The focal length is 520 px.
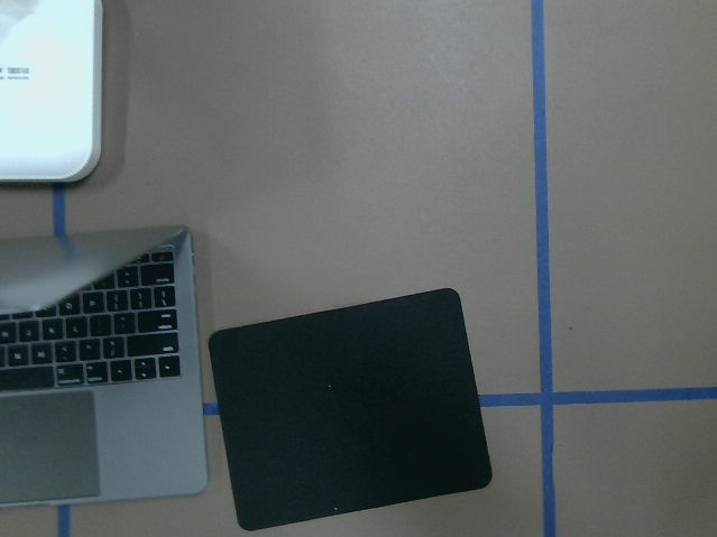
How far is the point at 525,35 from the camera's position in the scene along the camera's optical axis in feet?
1.403

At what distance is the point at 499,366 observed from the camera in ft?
1.385

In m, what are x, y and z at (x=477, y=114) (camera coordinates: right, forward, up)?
(0.098, 0.426, 0.127)

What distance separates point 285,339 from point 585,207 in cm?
26.8

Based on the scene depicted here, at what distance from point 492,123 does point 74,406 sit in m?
0.406

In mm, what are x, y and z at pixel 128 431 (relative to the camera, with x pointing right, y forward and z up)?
(-182, 411, -129)

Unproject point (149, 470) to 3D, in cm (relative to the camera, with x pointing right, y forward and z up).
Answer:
(-16.6, 41.1, -16.0)

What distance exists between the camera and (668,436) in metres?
0.421

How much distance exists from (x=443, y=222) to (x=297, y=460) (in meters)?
0.227

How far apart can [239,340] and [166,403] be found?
0.245ft

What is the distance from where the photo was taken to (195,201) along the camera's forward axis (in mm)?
423

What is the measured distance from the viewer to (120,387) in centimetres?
41.1

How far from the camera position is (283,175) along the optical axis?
1.393ft

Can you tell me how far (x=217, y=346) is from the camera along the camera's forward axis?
16.54 inches

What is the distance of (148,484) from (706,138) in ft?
1.752

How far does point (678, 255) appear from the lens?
0.424 m

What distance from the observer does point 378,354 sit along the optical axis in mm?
421

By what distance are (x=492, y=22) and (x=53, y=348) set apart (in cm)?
44.4
